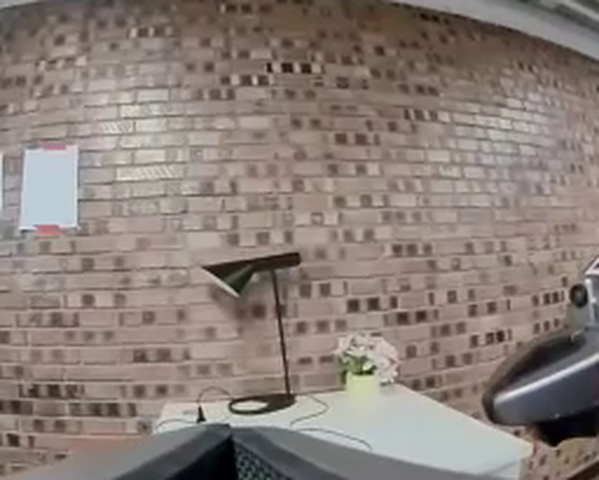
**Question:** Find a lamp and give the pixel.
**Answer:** (x=235, y=272)

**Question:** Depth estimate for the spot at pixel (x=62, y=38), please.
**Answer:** 108 centimetres

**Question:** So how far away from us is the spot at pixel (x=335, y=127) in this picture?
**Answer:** 130 centimetres

